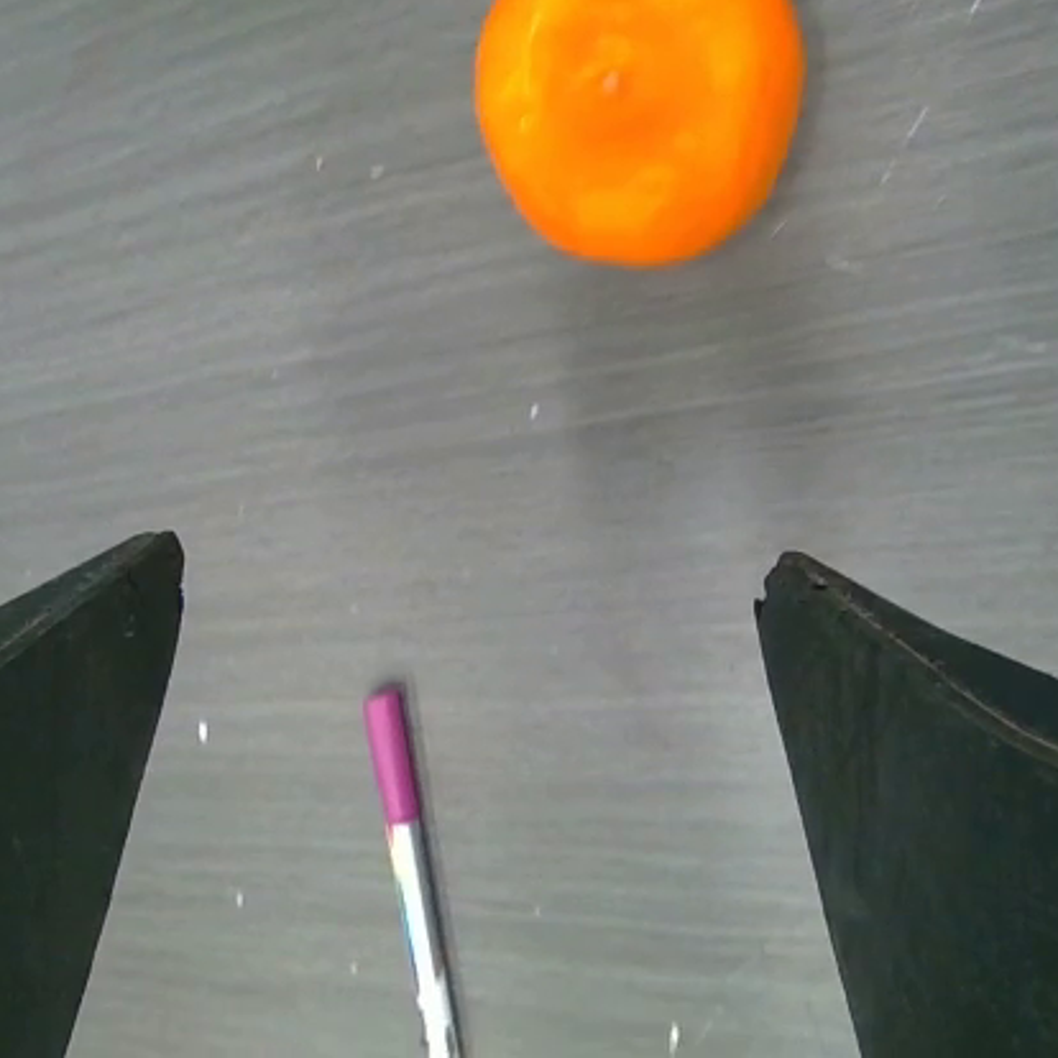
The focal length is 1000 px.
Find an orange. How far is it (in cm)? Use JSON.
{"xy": [642, 42], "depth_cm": 22.3}
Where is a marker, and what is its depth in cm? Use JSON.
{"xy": [387, 711], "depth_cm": 32.2}
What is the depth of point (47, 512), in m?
0.381
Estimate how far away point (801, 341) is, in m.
0.269
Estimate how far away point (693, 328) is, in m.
0.280
